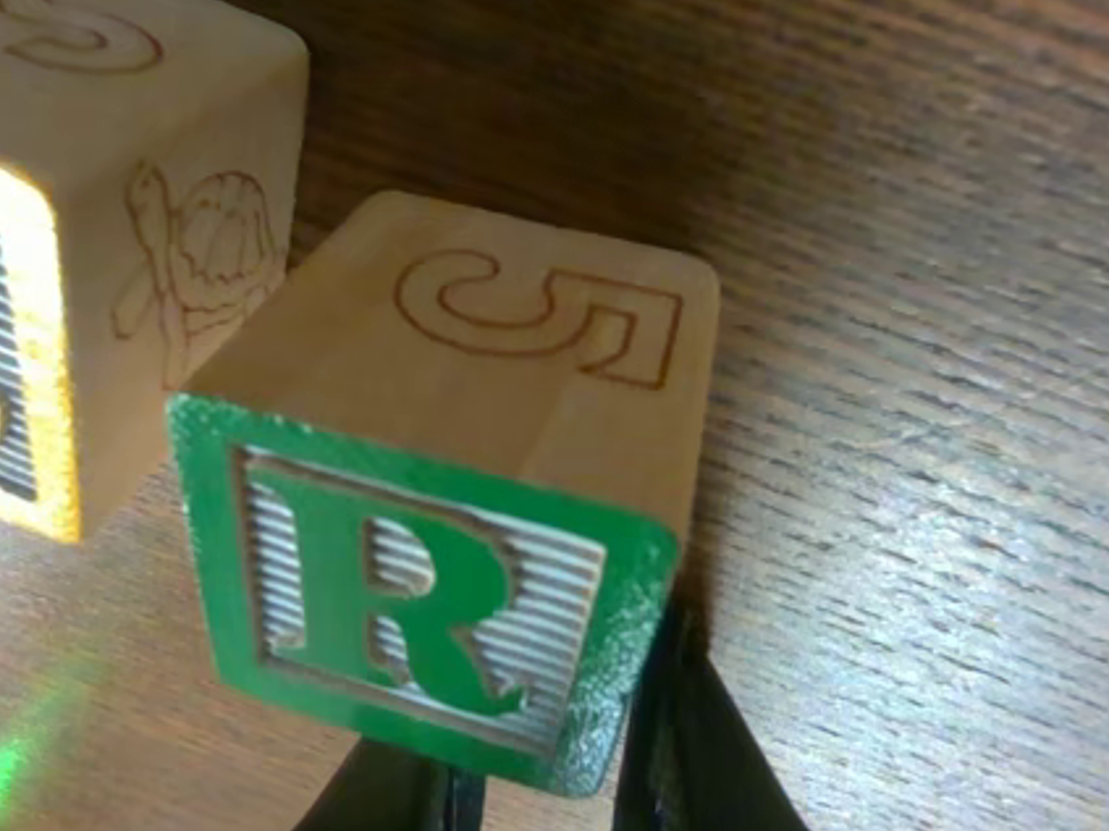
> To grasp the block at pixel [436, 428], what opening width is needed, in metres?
About 0.030 m.
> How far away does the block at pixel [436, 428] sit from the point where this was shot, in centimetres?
About 4.9 cm.
